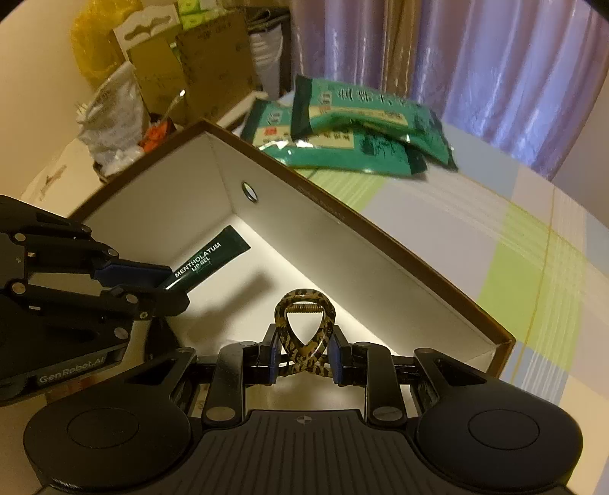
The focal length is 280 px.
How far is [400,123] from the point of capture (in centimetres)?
29.2

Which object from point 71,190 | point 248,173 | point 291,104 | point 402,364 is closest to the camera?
point 402,364

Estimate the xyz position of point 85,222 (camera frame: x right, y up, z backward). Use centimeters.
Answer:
(-15.8, 2.9, -16.2)

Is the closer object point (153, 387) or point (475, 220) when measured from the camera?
point (153, 387)

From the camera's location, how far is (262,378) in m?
0.09

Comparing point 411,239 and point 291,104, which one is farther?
point 291,104

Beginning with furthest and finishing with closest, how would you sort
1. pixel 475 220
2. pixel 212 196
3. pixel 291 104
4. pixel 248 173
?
pixel 291 104 → pixel 475 220 → pixel 212 196 → pixel 248 173

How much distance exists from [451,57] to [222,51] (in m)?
0.92

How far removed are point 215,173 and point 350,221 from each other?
146mm

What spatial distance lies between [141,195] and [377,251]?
0.18 m

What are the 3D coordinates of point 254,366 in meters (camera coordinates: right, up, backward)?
(-0.017, -0.036, -0.094)

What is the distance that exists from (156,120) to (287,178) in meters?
0.97

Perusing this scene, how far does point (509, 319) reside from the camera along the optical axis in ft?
0.71

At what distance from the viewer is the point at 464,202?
0.937 ft

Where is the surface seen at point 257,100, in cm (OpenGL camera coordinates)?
(-6.7, 24.0, -36.9)

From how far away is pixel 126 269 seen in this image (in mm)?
146

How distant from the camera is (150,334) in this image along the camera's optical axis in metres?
0.21

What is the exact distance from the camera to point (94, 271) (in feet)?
0.43

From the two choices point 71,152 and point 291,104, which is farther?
point 71,152

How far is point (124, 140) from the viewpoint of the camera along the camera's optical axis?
74.6 centimetres

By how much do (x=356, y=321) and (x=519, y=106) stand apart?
4.028 ft

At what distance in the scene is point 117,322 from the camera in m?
0.11

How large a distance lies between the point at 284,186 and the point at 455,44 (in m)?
1.22
